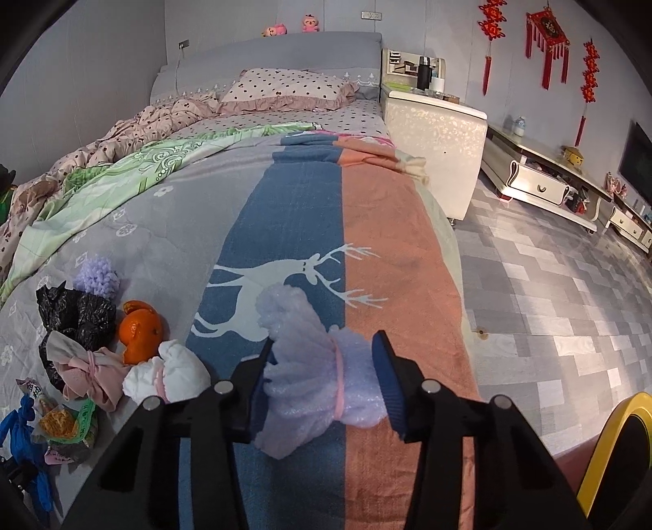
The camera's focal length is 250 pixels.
Q1. Give me the range from the camera to pixel 312,259. In centimeters, please.
A1. 22.9

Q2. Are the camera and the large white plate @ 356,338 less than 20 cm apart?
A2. large white plate not found

Q3. Find a white nightstand and give the pixel.
A3. 432,135

